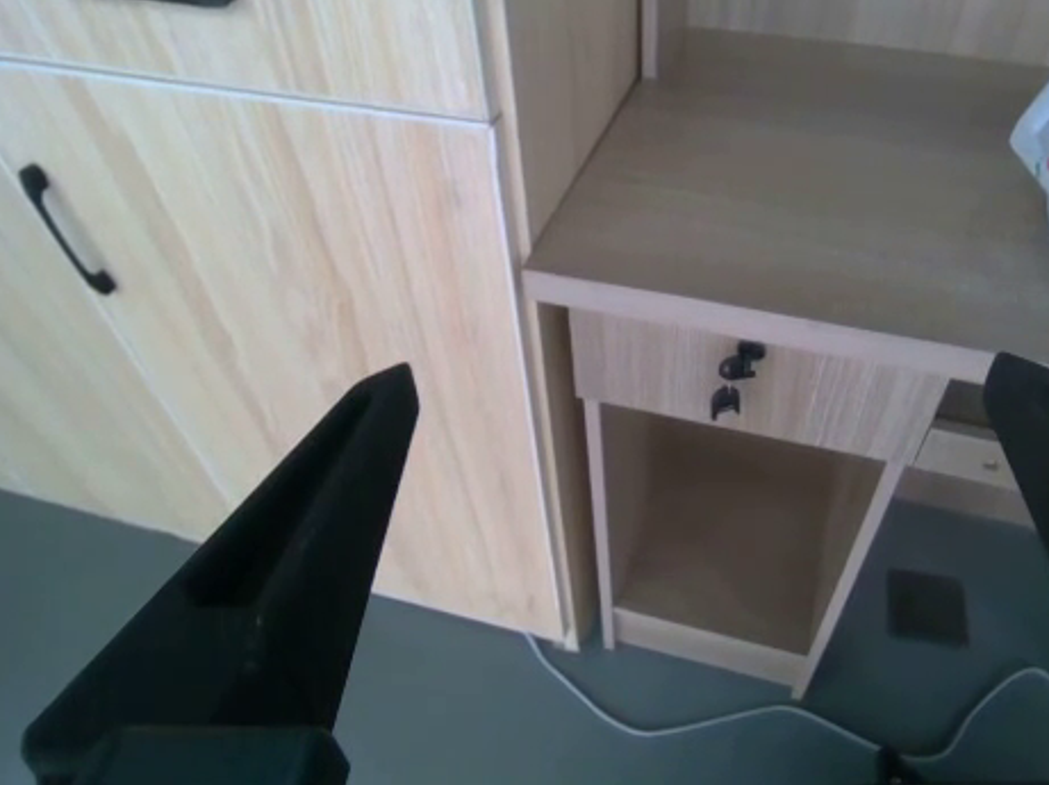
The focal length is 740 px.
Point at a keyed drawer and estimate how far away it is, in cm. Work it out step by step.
Location: (843, 403)
Opposite edges: (573, 353), (929, 421)
Apparent size = √((929 − 573)² + (421 − 353)²) = 362 px
Actual size ≈ 26.8 cm
Distance = focal length × actual size ÷ apparent size = 740 × 26.8 ÷ 362 = 54.8 cm
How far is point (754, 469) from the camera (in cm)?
102.9
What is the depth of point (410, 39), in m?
0.416
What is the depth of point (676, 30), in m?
0.716
